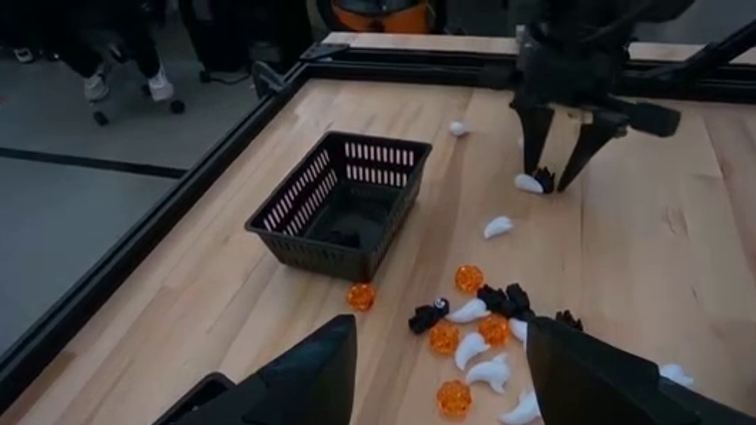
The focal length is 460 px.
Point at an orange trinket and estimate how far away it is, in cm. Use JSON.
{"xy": [454, 394], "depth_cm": 30.9}
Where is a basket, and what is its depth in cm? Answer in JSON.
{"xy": [327, 221], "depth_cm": 45.1}
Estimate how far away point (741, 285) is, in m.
0.368
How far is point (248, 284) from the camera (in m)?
0.398
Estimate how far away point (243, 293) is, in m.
0.390
